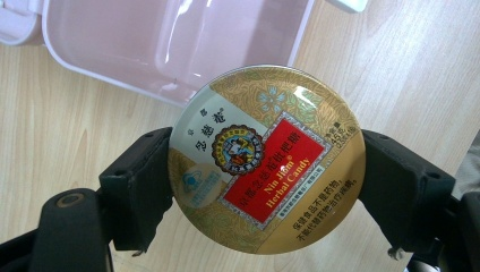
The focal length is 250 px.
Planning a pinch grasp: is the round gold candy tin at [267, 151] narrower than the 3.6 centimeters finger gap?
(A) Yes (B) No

(B)

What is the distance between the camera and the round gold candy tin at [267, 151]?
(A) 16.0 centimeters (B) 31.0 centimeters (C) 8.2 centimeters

(C)

